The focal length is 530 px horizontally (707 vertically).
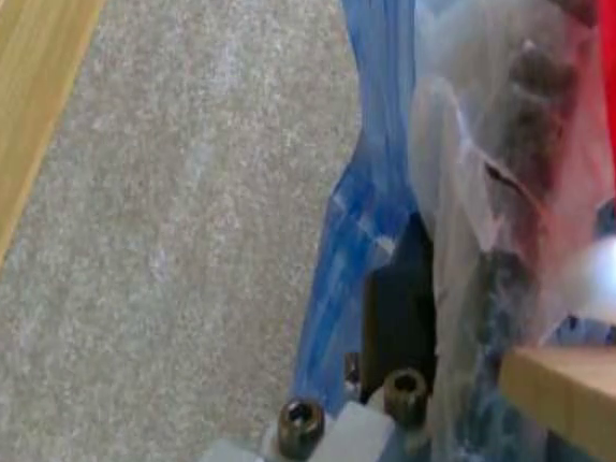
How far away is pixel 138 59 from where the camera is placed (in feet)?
1.563

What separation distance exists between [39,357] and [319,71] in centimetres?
28.2

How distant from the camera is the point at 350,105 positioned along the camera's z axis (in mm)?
453

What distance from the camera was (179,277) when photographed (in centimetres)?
43.5

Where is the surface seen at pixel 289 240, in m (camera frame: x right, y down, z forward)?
(-0.014, 0.006, 0.433)

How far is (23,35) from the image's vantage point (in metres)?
0.418

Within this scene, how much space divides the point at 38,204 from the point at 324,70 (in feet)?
0.817

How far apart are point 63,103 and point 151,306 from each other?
154 millimetres

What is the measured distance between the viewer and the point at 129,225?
447 millimetres

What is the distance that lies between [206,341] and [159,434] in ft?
0.206

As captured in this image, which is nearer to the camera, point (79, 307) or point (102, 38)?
point (79, 307)

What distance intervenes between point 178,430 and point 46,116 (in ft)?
0.723

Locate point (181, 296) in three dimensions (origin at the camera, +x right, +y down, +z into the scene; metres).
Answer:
(-0.098, 0.039, 0.432)

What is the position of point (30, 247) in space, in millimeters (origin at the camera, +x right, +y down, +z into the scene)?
(-220, 11, 452)

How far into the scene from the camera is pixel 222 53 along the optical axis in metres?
0.471

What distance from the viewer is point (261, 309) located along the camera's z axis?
0.424m

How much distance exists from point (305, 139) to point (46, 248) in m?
0.218

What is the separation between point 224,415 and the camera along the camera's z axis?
1.347 ft

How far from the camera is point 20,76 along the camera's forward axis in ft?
1.390

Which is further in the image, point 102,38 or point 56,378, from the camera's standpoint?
point 102,38
